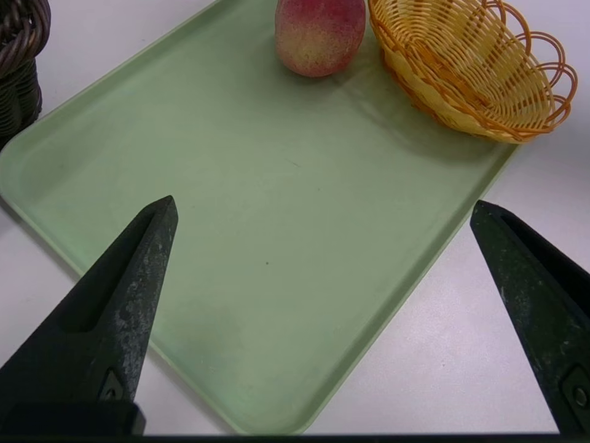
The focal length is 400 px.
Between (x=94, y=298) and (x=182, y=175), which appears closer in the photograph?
(x=94, y=298)

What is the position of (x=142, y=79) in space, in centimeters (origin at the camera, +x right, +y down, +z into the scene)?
(-11.9, -11.0, 30.6)

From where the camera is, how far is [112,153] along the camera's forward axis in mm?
283

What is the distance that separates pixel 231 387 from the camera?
24.4 centimetres

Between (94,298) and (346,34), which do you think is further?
(346,34)

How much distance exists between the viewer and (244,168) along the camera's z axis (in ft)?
0.966

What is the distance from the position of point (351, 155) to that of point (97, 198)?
0.188 m

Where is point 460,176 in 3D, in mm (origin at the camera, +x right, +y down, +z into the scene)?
(133, -37, 321)

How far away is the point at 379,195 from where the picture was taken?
0.998 feet

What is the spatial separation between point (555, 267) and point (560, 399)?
29 millimetres

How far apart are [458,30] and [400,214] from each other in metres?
0.176

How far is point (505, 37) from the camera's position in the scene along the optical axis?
328mm

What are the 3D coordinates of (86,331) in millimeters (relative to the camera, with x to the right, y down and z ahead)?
(-39, 21, 73)

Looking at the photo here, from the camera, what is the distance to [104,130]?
0.288 meters

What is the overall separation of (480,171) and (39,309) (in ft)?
1.103

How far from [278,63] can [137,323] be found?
288 mm

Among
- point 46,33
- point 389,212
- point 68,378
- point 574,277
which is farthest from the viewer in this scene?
point 389,212

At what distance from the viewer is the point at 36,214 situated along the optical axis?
261 mm

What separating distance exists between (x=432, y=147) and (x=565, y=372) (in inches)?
10.55

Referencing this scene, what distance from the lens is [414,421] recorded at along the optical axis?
256 millimetres

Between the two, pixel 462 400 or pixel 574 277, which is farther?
pixel 462 400

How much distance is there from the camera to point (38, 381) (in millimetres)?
64

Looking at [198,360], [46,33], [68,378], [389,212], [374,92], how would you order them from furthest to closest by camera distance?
[374,92]
[389,212]
[198,360]
[46,33]
[68,378]
